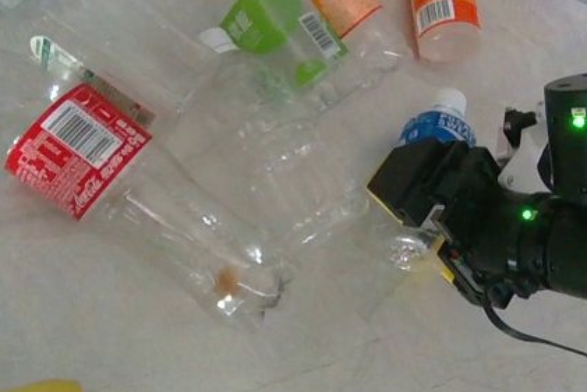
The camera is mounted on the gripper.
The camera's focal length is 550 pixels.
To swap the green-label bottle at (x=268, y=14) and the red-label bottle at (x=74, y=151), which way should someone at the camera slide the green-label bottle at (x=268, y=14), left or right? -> left
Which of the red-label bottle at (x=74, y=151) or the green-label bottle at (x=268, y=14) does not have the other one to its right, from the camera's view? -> the green-label bottle
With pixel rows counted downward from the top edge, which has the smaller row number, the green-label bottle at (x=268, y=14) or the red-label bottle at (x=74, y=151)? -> the green-label bottle
